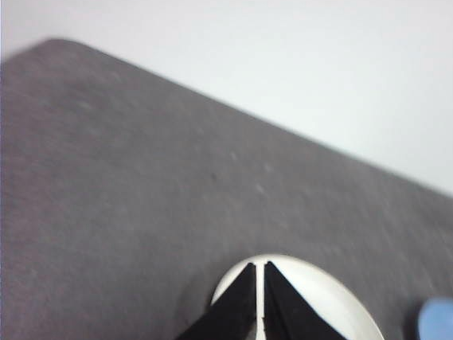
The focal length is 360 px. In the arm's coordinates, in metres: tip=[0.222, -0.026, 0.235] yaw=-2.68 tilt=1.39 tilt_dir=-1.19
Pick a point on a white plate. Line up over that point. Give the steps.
White plate: at (342, 314)
Where the gripper would land: below the picture
Offset right in the picture ≈ 0.190 m
Offset up in the picture ≈ 0.191 m
Picture right, in the arm's axes = (cos(yaw), sin(yaw)) = (cos(-2.68), sin(-2.68)) = (-0.895, -0.445)
Picture up, in the arm's axes = (-sin(yaw), cos(yaw)) = (0.445, -0.895)
Move = offset right · picture right + offset up · picture up = 0.190 · (-0.895, -0.445) + 0.191 · (0.445, -0.895) = (-0.085, -0.255) m
Goal = tip + move = (0.222, -0.026) + (-0.085, -0.255) = (0.137, -0.281) m
Length of the move = √((-0.085)² + (-0.255)²) = 0.269 m
Lined up before the move (within 0.02 m)? 0.269 ≥ 0.02, so no
